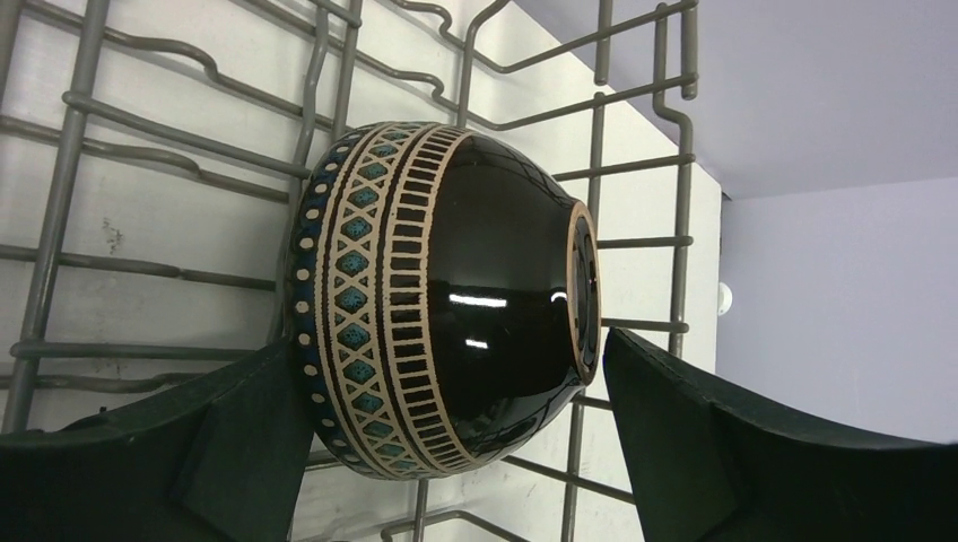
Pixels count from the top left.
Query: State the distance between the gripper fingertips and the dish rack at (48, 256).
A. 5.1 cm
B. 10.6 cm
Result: B. 10.6 cm
